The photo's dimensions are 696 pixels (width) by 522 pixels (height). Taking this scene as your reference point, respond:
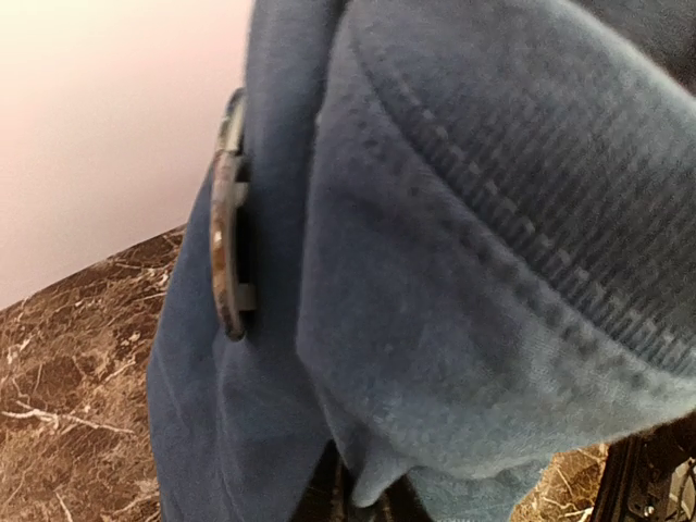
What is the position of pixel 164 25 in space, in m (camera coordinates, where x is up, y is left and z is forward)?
(0.312, 0.237, 0.392)

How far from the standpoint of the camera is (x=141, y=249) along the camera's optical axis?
51.6 centimetres

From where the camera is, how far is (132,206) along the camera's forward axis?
492 millimetres

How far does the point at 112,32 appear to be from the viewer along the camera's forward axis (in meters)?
0.343

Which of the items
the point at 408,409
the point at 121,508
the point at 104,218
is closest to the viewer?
the point at 408,409

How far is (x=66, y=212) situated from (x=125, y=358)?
0.222 metres

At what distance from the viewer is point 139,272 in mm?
477

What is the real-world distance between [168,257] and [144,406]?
247 mm

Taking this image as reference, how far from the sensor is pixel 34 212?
368 millimetres

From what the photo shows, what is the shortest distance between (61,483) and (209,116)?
523mm

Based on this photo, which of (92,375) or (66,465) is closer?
(66,465)

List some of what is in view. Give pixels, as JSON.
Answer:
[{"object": "brooch", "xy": [226, 256]}, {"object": "blue garment", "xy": [458, 284]}]

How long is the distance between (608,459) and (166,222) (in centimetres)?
71.9

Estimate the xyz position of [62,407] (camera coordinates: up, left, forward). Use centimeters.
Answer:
(-15.7, 29.8, 29.8)

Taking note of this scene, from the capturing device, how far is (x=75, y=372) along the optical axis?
33.5cm

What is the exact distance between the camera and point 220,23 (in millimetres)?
451

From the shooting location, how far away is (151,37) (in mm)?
388

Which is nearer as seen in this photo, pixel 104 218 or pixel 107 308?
pixel 107 308
